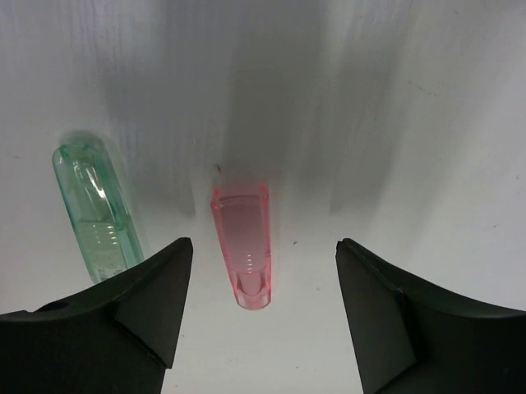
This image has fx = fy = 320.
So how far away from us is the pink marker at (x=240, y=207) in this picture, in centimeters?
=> The depth is 15.1cm.
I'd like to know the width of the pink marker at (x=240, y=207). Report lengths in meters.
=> 0.025m
